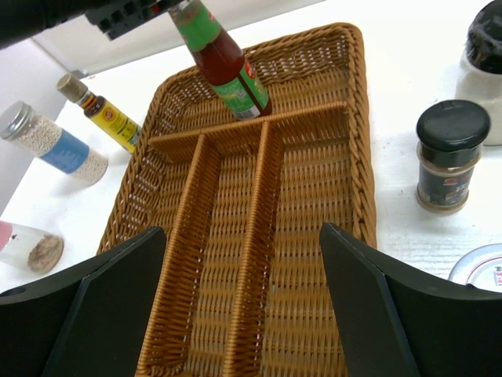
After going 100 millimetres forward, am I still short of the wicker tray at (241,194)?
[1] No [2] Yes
2
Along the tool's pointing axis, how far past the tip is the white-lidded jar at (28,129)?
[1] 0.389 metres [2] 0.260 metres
2
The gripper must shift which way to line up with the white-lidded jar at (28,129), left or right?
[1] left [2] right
1
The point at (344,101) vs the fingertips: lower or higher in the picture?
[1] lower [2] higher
2
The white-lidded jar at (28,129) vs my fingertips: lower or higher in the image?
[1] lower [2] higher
2
